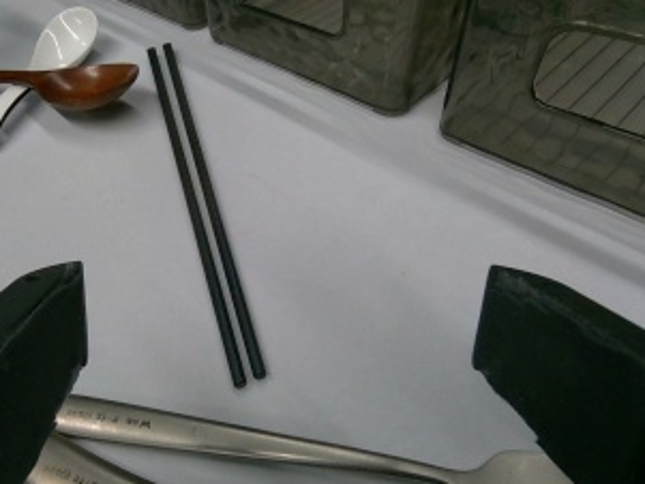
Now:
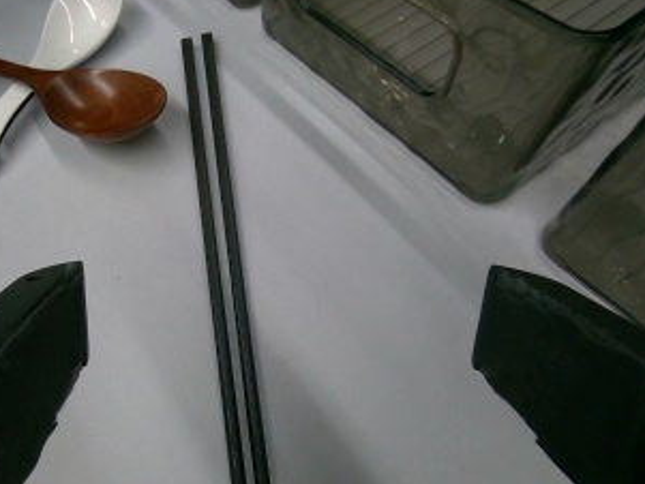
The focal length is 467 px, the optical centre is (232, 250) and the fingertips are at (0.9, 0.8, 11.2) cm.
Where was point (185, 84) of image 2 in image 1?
[153, 77]
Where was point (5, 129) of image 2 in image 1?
[4, 116]
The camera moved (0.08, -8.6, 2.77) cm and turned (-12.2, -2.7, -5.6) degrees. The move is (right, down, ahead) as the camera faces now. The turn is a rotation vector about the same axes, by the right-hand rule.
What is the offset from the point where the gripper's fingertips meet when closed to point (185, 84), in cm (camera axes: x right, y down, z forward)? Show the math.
In image 1: (153, 77)
Lens distortion: small
Corrected for the turn = (153, 77) rotated by (12.2, 2.7, 5.6) degrees = (192, -53)
Shift in y = -53 - 84 = -137 px
Pixels from centre = -53 - 250 = -303 px
Depth = (focal length * move down - pixels from centre * move ahead) / shift = (467 * (-8.6) - (-303) * 2.77) / (-137) = (-4016.2 - (-839.31)) / (-137) = -3176.89 / (-137) = 23.2 cm
Right of the camera = (x - centre x) * depth / focal length = (185 - 232) * 23.2 / 467 = -2.3 cm
Down from the camera = (y - centre y) * depth / focal length = (84 - 250) * 23.2 / 467 = -8.2 cm
From the fingertips = (right, down, depth) - fingertips = (-2.3, -8.2, 23.2) - (0.9, 0.8, 11.2) = (-3.2, -9.0, 12.0) cm
Between the fingers? no
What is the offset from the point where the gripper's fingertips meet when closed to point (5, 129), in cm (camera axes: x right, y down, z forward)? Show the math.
In image 1: (4, 116)
Lens distortion: small
Corrected for the turn = (4, 116) rotated by (12.2, 2.7, 5.6) degrees = (31, -19)
Shift in y = -19 - 129 = -148 px
Pixels from centre = -19 - 250 = -269 px
Depth = (focal length * move down - pixels from centre * move ahead) / shift = (467 * (-8.6) - (-269) * 2.77) / (-148) = (-4016.2 - (-745.13)) / (-148) = -3271.07 / (-148) = 22.1 cm
Right of the camera = (x - centre x) * depth / focal length = (5 - 232) * 22.1 / 467 = -10.7 cm
Down from the camera = (y - centre y) * depth / focal length = (129 - 250) * 22.1 / 467 = -5.7 cm
From the fingertips = (right, down, depth) - fingertips = (-10.7, -5.7, 22.1) - (0.9, 0.8, 11.2) = (-11.6, -6.5, 10.9) cm
Between the fingers? no
